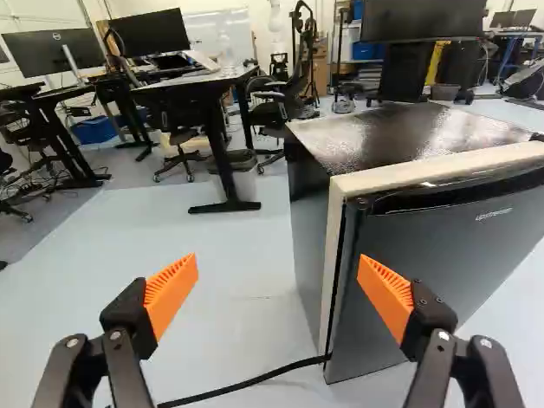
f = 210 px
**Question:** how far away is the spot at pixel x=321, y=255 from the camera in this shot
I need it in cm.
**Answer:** Close to 45.7 cm.

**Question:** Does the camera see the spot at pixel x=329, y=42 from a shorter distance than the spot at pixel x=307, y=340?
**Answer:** No

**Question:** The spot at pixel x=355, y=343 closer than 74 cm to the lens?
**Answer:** Yes

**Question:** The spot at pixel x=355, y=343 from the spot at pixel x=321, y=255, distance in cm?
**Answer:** My estimate is 26.5 cm.

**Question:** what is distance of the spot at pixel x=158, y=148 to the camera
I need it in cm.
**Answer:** Around 291.0 cm.

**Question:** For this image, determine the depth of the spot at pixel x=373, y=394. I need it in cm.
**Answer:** Depth: 63.3 cm.

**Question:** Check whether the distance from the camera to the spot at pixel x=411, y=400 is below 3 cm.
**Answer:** No

